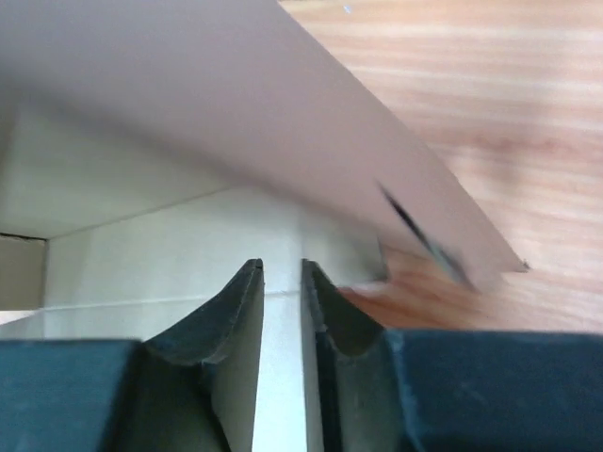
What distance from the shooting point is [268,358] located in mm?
230

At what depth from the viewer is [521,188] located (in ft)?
0.590

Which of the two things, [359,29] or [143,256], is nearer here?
[359,29]

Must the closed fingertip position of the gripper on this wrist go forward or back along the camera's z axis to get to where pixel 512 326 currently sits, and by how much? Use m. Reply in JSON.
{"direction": "forward", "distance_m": 0.029}

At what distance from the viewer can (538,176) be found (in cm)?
17.7

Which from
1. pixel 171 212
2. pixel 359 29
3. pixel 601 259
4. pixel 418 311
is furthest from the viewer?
pixel 171 212

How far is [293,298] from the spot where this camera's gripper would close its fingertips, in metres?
0.080

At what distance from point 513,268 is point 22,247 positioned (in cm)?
33.1

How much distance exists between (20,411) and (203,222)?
0.230 metres

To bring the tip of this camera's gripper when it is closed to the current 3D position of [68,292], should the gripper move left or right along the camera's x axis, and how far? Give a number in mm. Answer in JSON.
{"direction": "left", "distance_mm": 170}

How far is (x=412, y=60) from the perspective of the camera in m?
0.205

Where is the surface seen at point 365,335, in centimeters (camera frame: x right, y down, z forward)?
(1.3, 2.2, 8.1)

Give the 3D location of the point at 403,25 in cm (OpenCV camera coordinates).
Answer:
(5.2, -10.3, 20.8)

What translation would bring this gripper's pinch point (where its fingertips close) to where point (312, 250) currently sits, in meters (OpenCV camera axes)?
(0.019, -0.004, 0.073)

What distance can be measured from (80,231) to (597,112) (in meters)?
0.327

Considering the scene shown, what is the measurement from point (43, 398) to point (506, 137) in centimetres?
19.7

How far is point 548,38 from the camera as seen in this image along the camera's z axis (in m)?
0.179

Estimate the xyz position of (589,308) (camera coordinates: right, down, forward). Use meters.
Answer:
(0.115, 0.033, 0.166)

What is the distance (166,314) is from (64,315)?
109mm

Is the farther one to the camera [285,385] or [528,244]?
[285,385]

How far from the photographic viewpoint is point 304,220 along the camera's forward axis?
225mm

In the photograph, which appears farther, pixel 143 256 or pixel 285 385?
pixel 143 256

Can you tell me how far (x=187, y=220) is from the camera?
0.857 ft

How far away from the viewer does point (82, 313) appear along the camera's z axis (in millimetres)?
300

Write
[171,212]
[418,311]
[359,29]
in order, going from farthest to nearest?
[171,212] → [359,29] → [418,311]

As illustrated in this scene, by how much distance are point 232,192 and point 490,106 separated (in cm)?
14.5

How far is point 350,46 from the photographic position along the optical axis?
8.70 inches
